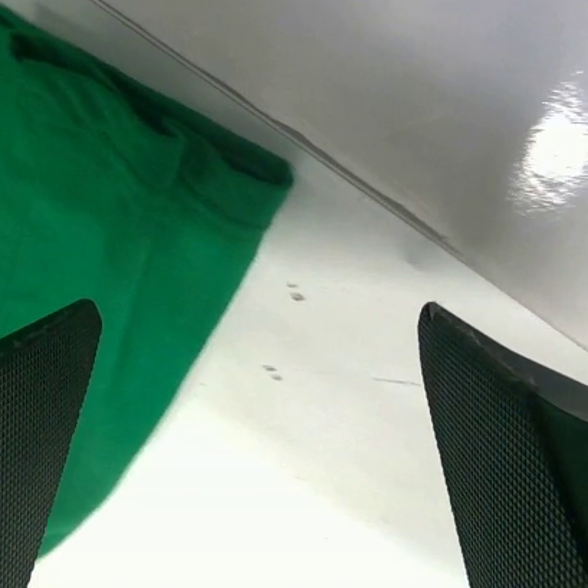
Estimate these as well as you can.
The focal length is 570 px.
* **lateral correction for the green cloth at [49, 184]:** 6.2 cm to the left.
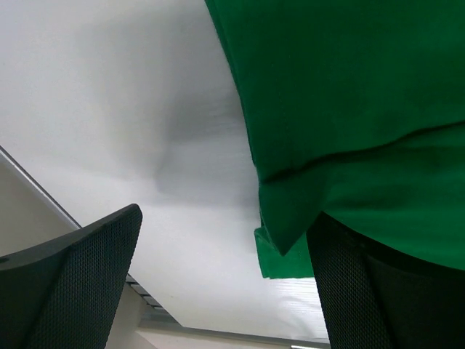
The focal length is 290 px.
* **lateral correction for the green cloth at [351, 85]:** 4.7 cm to the right.
